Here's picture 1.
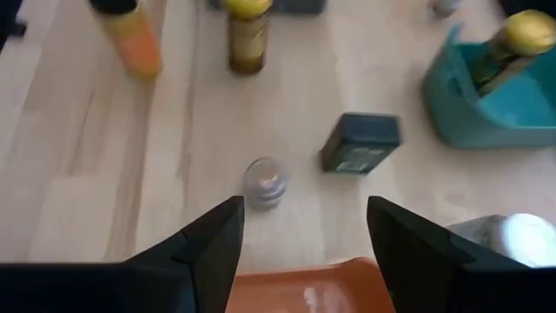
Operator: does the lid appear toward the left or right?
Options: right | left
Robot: right
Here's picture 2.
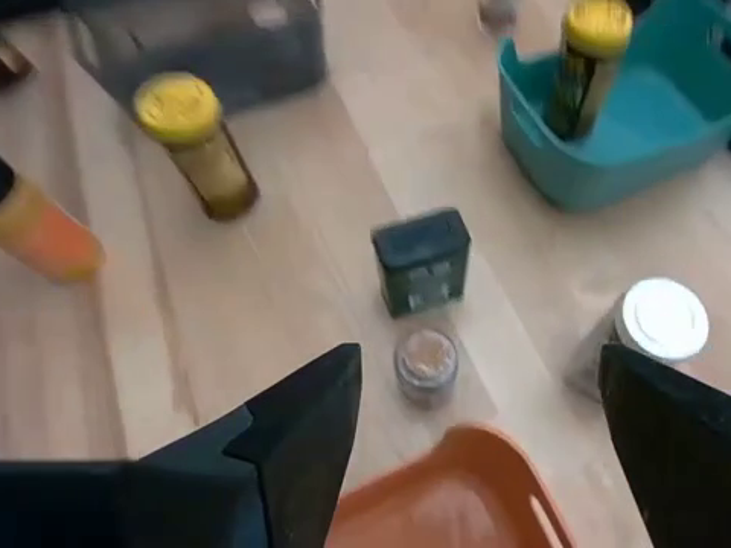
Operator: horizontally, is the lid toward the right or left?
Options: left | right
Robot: left
